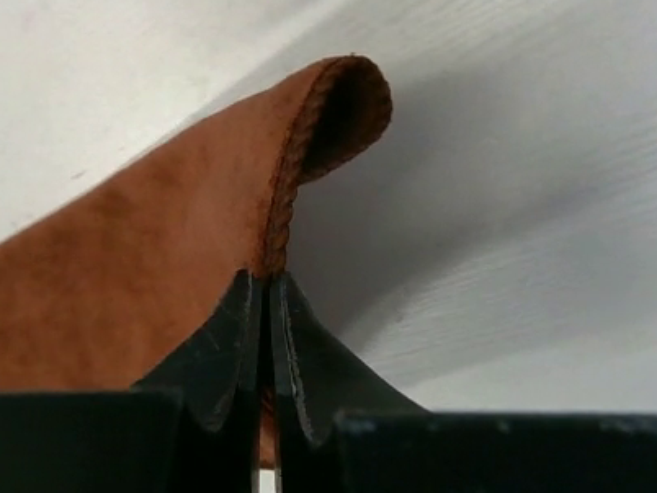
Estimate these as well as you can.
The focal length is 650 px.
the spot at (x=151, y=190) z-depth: 0.298 m
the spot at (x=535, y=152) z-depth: 0.244 m
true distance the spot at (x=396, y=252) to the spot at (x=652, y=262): 0.095 m
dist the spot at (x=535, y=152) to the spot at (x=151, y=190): 0.170 m
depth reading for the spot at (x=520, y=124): 0.242 m
